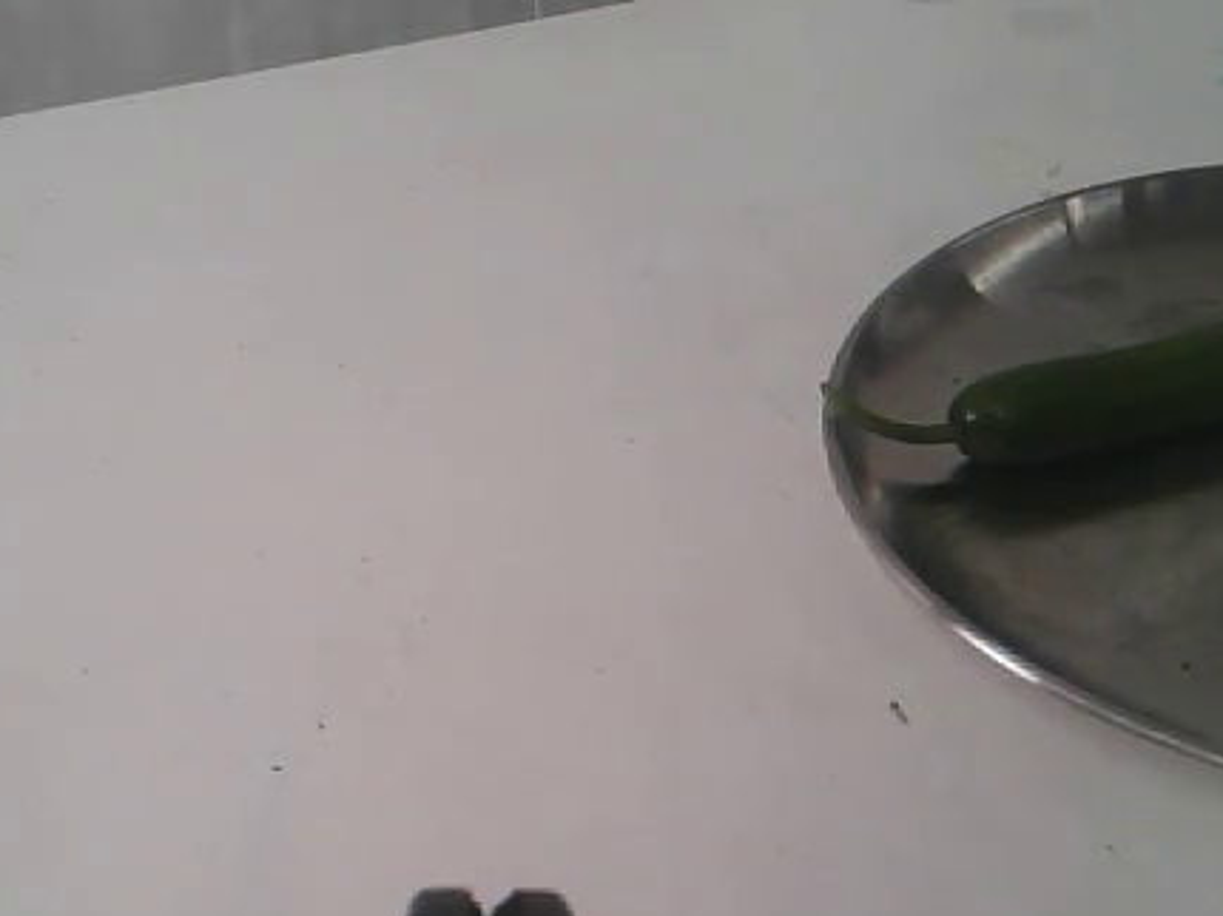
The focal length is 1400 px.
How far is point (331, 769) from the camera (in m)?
0.31
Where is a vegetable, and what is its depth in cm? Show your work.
Location: (1159, 382)
Opposite edges: (1092, 353), (1114, 447)
Size in the image = √((1114 − 1092)² + (447 − 353)²) = 97 px
Actual size ≈ 2.4 cm
Distance = focal length × actual size ÷ size in the image = 1400 × 2.4 ÷ 97 = 34.6 cm
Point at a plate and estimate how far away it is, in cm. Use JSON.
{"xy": [1187, 613], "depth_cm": 30.8}
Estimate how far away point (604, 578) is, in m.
0.35
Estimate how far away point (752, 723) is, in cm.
30.4
